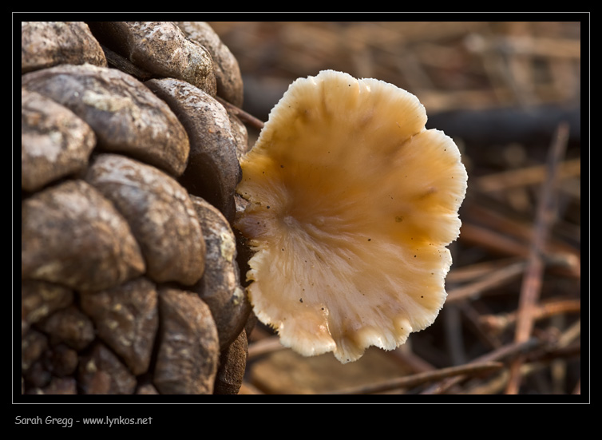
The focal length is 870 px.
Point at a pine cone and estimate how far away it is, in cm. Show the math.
Pixel: (129, 210)
Opposite edges: (123, 25), (136, 392)
Span in the image = sqrt((136 - 123)**2 + (392 - 25)**2) = 367 px
Actual span ~ 4.4 cm
Depth = focal length * actual span / span in the image = 870 * 4.4 / 367 = 10.4 cm
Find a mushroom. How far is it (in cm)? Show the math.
Pixel: (350, 216)
Opposite edges: (342, 362), (354, 80)
Span in the image = sqrt((354 - 342)**2 + (362 - 80)**2) = 282 px
Actual span ~ 4.0 cm
Depth = focal length * actual span / span in the image = 870 * 4.0 / 282 = 12.3 cm
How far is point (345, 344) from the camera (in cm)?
11.9
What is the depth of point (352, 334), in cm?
11.9
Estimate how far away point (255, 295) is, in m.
0.113
